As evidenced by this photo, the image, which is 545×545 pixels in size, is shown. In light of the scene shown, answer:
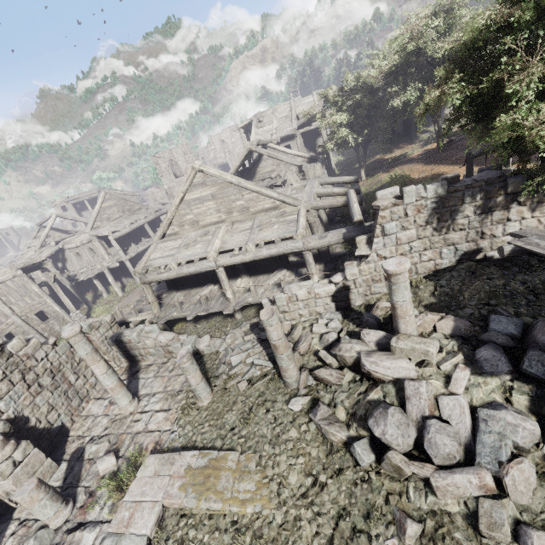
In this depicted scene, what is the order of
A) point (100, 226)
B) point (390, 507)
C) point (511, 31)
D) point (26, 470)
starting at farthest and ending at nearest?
point (100, 226), point (26, 470), point (511, 31), point (390, 507)

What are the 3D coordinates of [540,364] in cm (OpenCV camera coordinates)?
(538, 186, 547)

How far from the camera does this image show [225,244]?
1288 cm

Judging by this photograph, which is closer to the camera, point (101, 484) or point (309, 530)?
point (309, 530)

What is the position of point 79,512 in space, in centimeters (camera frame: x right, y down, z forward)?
(-548, 681, 774)

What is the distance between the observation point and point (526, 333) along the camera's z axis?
629 cm

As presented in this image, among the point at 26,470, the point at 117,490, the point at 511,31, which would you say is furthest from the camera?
the point at 26,470

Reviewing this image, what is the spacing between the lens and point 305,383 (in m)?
8.33

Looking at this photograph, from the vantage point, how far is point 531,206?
7.66 meters

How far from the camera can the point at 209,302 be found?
14.1 m

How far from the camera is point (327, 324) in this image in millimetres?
9609

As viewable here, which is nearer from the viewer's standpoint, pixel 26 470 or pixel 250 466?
pixel 250 466

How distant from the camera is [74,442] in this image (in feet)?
33.4

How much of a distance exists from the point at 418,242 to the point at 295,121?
23449 millimetres

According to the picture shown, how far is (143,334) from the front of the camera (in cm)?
1273

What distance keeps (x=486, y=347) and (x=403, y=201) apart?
438 cm

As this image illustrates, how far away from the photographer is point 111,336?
12875 millimetres

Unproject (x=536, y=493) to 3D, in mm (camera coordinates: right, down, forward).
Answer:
(4307, 3611, 4453)

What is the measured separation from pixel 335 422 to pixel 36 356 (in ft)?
36.0

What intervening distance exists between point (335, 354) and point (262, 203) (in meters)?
8.22

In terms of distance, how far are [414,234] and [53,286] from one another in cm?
2376

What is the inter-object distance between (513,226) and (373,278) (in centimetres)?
416

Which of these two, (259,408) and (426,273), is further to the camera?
(426,273)
